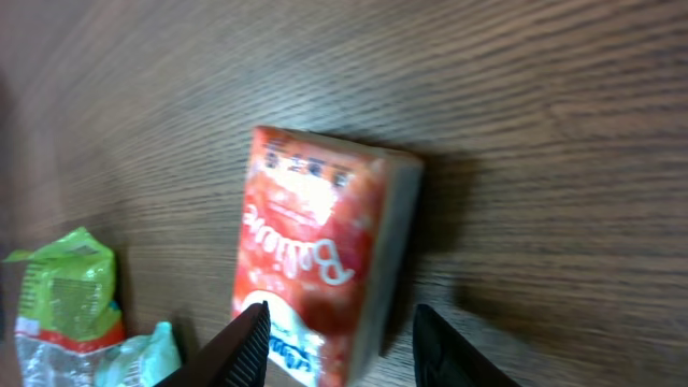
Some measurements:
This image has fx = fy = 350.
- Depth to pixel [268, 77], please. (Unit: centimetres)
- I'd say 14.2 centimetres.
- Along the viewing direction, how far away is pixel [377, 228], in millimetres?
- Depth: 89 millimetres.
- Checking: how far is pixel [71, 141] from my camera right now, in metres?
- About 0.280 metres.
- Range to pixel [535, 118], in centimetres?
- Close to 8.7 centimetres.
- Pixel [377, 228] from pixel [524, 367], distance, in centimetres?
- Roughly 5.5 centimetres in a straight line.
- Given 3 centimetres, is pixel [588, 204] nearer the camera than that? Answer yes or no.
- no
